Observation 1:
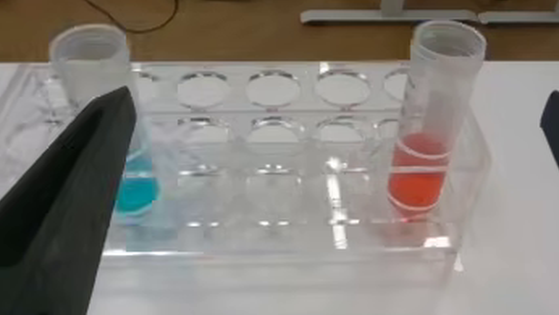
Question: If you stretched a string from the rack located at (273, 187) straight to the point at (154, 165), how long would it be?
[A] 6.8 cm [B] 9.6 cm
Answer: [A]

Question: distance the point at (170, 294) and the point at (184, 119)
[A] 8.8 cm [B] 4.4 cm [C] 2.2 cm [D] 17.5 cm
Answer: [A]

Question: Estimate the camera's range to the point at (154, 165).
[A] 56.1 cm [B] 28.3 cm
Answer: [B]

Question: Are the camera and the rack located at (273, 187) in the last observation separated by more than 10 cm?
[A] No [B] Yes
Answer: [B]

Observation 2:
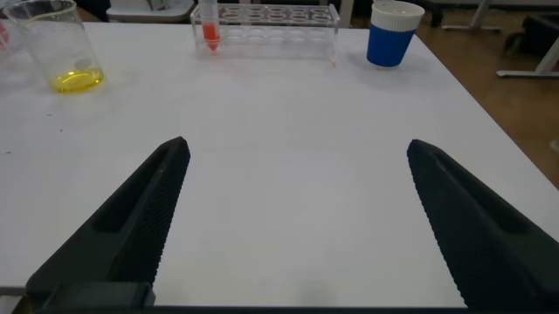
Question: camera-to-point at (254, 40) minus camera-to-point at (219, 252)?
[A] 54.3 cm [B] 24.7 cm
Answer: [B]

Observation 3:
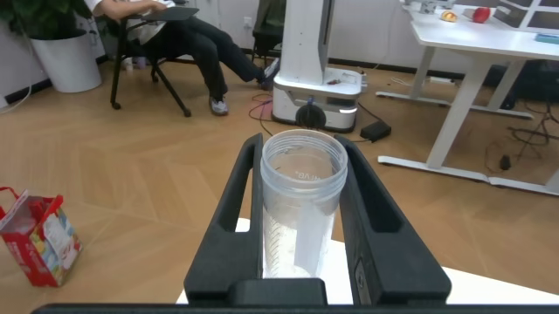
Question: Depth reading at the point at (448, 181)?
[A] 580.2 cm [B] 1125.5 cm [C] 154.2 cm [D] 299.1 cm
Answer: [C]

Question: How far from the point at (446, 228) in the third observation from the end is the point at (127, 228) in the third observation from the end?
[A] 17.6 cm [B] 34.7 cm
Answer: [A]

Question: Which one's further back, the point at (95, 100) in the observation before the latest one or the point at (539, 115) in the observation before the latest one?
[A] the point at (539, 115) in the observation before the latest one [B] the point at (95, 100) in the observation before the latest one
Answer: [A]

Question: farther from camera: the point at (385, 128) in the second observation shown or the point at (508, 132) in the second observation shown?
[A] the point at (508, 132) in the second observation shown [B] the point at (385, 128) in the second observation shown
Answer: [A]

